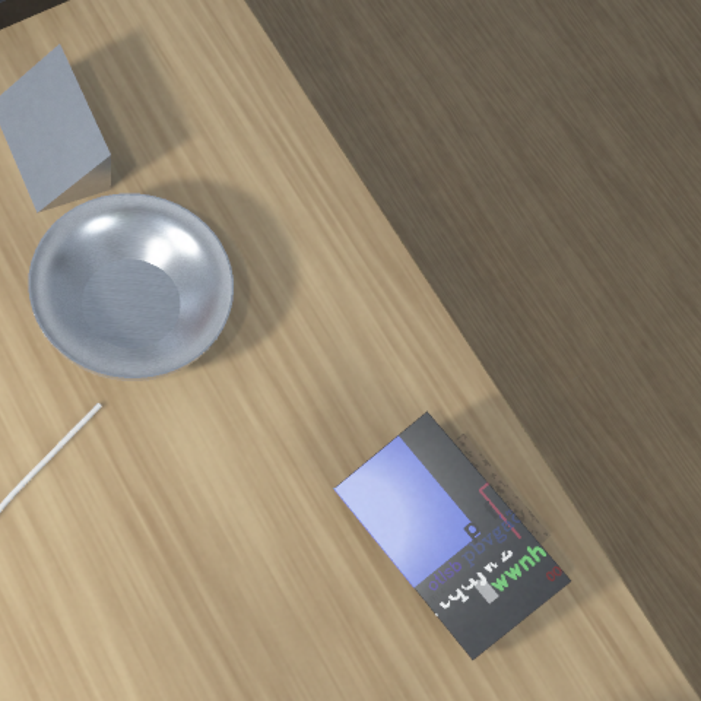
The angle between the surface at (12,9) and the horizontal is 90 degrees.
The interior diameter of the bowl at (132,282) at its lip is 121 millimetres.
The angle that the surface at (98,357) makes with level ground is 31 degrees.
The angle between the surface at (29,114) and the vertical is 50 degrees.
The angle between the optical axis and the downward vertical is 25 degrees.
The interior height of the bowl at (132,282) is 30 millimetres.
